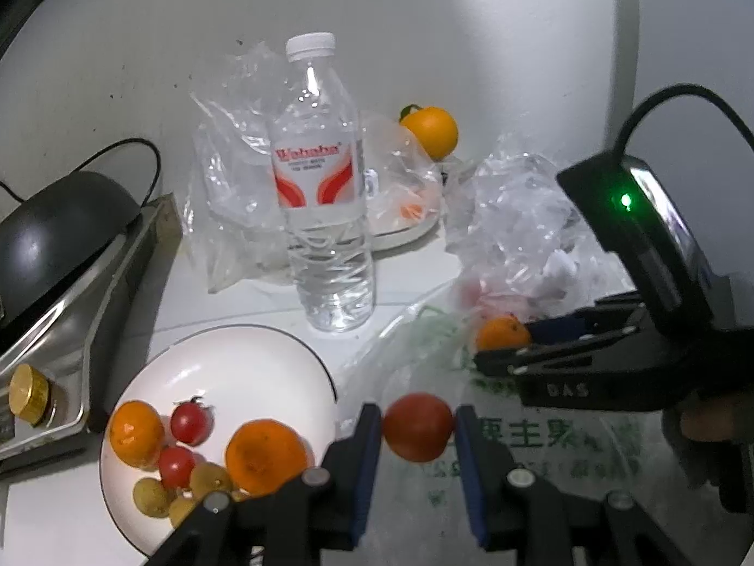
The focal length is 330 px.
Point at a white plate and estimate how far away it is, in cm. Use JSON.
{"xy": [244, 373], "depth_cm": 21.6}
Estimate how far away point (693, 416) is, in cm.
10.2
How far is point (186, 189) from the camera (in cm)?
41.6
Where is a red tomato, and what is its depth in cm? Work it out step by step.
Location: (418, 427)
Opposite edges: (402, 458), (432, 394)
Size in the image = sqrt((432 - 402)^2 + (458 - 394)^2) = 71 px
Actual size ≈ 2.7 cm
Distance = focal length * actual size / size in the image = 330 * 2.7 / 71 = 12.5 cm
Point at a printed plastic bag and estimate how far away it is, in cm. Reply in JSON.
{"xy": [563, 448], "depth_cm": 18.9}
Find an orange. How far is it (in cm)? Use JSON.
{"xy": [432, 131], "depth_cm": 42.5}
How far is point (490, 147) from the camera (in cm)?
59.2
